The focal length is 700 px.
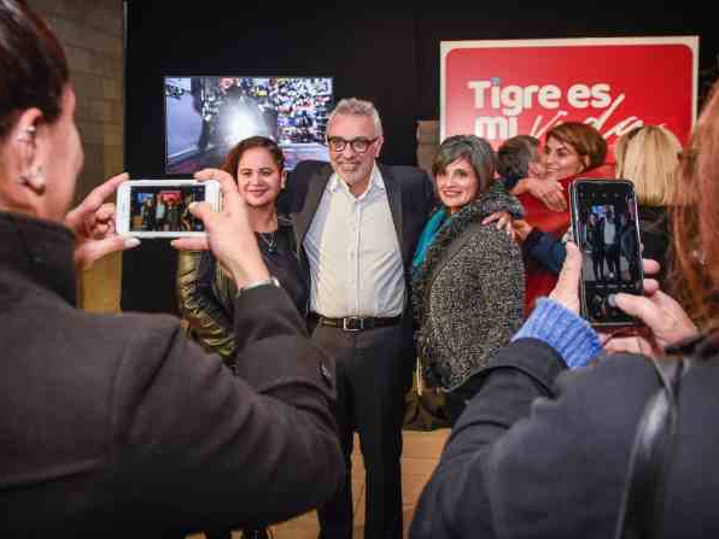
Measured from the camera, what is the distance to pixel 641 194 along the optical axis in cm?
239

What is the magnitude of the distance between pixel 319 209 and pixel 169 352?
2450 mm

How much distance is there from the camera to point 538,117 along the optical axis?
4.41 metres

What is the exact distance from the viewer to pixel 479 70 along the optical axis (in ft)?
14.4

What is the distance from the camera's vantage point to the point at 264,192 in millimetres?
3001

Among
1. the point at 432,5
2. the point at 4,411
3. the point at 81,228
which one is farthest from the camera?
the point at 432,5

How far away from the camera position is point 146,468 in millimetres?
661

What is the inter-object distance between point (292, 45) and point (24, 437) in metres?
4.75

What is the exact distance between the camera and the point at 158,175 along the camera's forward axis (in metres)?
5.27

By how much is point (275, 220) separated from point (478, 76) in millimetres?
2020

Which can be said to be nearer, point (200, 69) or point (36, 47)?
point (36, 47)

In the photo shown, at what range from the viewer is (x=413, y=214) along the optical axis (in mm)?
3070

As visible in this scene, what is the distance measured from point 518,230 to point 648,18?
260 centimetres

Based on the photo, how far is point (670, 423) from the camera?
1.99 feet

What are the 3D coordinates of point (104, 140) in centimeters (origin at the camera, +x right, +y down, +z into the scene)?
(-196, -99, 540)

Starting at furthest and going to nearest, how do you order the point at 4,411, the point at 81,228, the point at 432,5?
1. the point at 432,5
2. the point at 81,228
3. the point at 4,411

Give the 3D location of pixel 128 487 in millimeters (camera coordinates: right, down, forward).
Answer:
(-217, 205, 657)

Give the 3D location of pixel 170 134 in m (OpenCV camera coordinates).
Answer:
(-1.39, -0.99, 5.14)

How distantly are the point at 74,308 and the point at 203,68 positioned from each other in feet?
15.6

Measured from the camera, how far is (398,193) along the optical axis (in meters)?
3.08

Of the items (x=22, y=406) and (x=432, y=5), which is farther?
(x=432, y=5)

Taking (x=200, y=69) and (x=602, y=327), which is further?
(x=200, y=69)

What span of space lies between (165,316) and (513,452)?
38 centimetres
